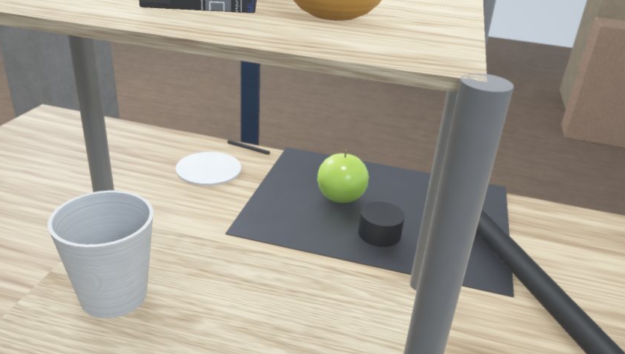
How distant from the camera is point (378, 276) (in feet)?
1.824

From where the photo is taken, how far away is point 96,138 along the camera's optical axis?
554 millimetres

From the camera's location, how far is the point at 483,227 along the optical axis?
61.6 cm

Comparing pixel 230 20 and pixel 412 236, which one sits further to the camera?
pixel 412 236

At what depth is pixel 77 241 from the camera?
0.494 meters

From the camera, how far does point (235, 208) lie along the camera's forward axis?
658mm

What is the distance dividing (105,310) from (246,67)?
1976 millimetres

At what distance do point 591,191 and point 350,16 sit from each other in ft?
8.443

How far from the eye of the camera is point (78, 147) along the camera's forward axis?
2.508 feet

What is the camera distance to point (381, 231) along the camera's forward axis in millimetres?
597

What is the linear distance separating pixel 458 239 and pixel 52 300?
394 mm

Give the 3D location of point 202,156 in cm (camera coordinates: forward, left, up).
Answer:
(75.4, 15.1, 2.8)

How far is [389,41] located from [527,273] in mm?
364

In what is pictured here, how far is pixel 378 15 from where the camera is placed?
32.3 cm

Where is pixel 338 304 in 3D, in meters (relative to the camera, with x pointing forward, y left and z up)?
(0.518, -0.025, -0.120)

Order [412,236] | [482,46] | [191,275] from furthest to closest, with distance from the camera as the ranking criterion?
[412,236], [191,275], [482,46]

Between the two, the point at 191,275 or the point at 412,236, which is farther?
the point at 412,236

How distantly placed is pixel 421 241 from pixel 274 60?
0.310 m

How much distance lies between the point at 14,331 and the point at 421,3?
41.7 centimetres

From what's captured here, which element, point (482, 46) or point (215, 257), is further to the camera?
point (215, 257)

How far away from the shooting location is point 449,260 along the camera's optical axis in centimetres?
26.7

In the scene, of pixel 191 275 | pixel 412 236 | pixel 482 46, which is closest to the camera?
pixel 482 46

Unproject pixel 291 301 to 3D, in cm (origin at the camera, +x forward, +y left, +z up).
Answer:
(51.7, 2.0, -11.7)
